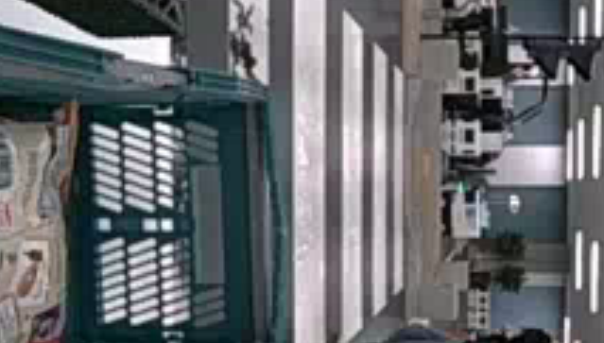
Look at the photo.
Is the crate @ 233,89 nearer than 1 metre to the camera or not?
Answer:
Yep
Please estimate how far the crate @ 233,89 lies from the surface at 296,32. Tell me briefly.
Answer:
Around 2.91 metres, point to point.
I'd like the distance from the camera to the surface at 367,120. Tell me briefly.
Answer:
Around 4.78 metres.
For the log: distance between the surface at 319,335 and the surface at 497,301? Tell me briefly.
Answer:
Straight line: 10.87 metres.
